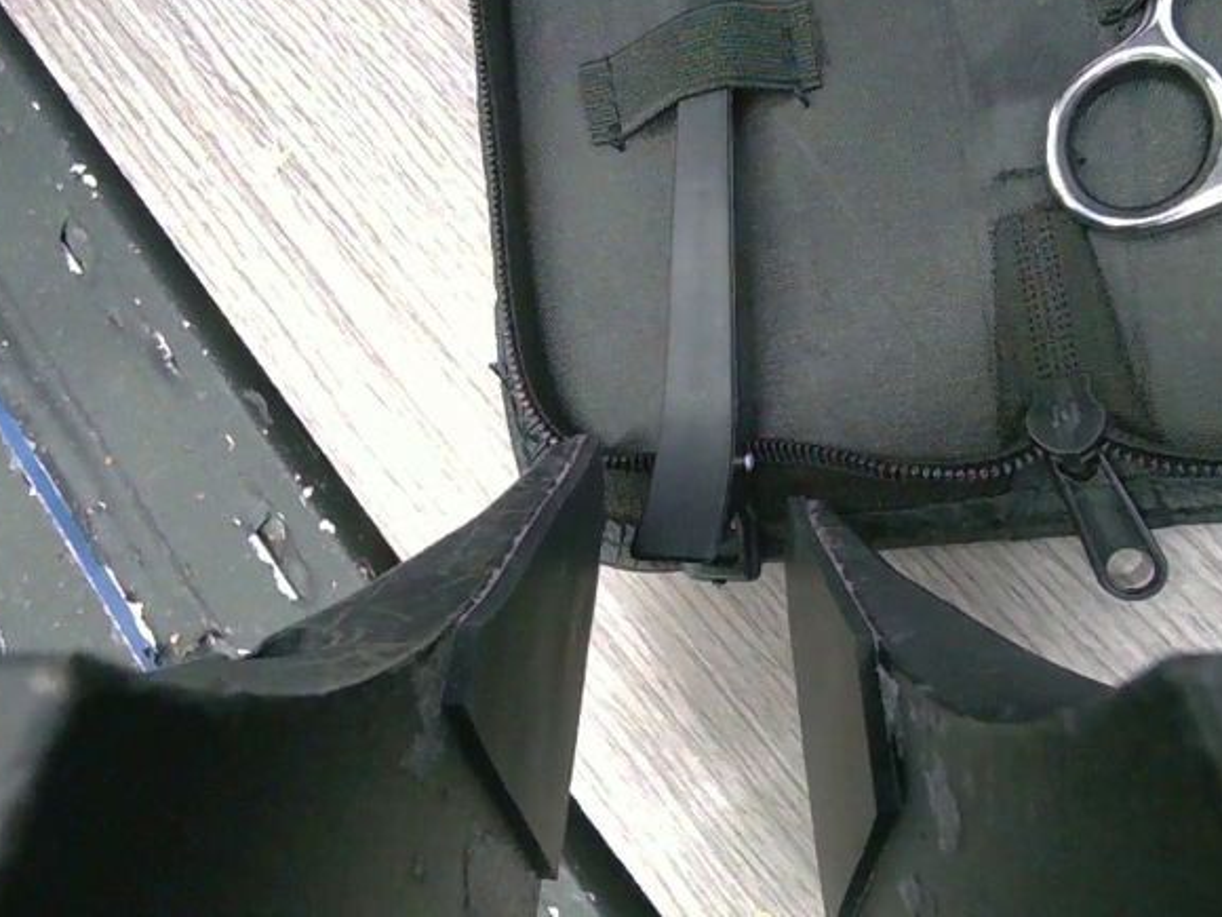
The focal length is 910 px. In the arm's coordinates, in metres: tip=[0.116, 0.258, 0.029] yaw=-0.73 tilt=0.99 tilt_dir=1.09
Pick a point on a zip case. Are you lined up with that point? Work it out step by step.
Zip case: pixel (826, 310)
Where the gripper would land if lowered straight down: (683, 516)
Error right in the image ≈ 0.022 m
Error up in the image ≈ 0.035 m
Image right, in the arm's axes = (cos(yaw), sin(yaw)) = (cos(-0.73), sin(-0.73)) = (0.745, -0.667)
Image up, in the arm's axes = (-sin(yaw), cos(yaw)) = (0.667, 0.745)
Move = error right * image right + error up * image up = 0.022 * (0.745, -0.667) + 0.035 * (0.667, 0.745) = (0.040, 0.011) m
Target = tip + move = (0.116, 0.258) + (0.040, 0.011) = (0.156, 0.269) m
Distance to move = sqrt(0.040^2 + 0.011^2) = 0.041 m
Lined up (within 0.02 m)? 0.041 >= 0.02, so no
